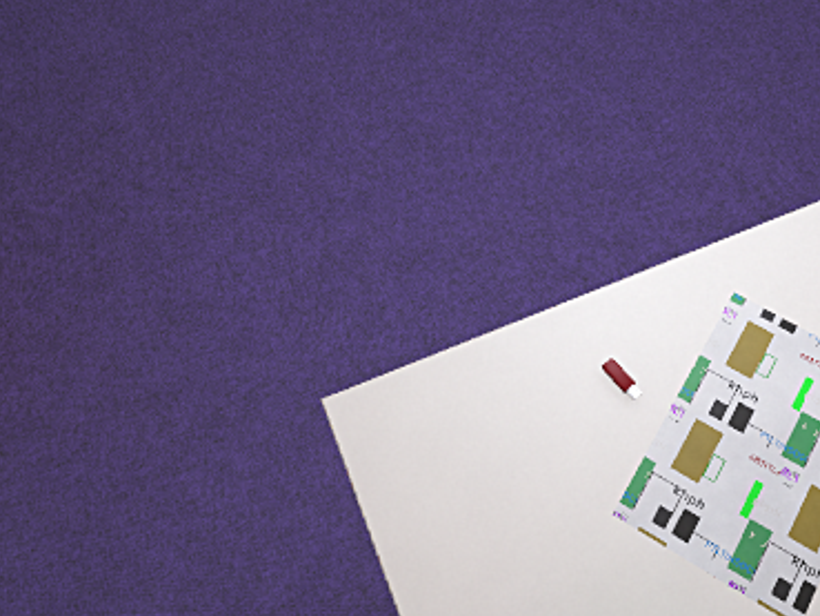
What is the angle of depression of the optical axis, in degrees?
67
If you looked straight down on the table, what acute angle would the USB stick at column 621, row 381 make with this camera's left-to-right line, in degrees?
53
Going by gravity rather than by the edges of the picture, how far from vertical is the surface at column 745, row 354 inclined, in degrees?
90
